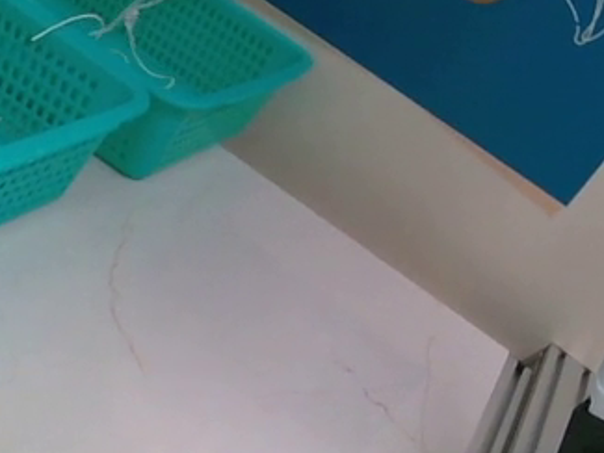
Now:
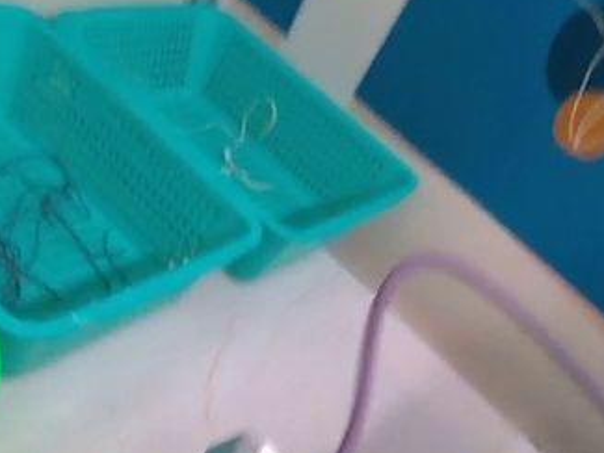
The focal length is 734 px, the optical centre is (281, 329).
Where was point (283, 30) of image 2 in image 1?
out of view
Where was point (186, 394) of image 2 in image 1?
[86, 292]
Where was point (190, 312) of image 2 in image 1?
[78, 209]
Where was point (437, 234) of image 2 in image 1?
[339, 116]
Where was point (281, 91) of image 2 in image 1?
out of view
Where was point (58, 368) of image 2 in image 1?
out of view
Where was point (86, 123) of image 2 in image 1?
out of view
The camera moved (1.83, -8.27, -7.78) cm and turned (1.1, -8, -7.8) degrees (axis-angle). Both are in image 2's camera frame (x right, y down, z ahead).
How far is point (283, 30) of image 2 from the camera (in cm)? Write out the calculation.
Same point in image 1: out of view, so can't triangulate
Depth by eye ≈ 86.1 cm
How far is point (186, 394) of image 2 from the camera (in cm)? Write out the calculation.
Same point in image 1: (86, 292)
Lens distortion: small
With the camera's turn undone = (86, 292) rotated by (-1.1, 8, 7.8) degrees = (198, 288)
Shift in y = 288 - 394 = -106 px
Pixels from centre = 288 - 329 = -41 px
Depth = (focal length * move down - pixels from centre * move ahead) / shift = (734 * (-8.27) - (-41) * (-7.78)) / (-106) = (-6070.18 - 318.98) / (-106) = -6389.16 / (-106) = 60.3 cm
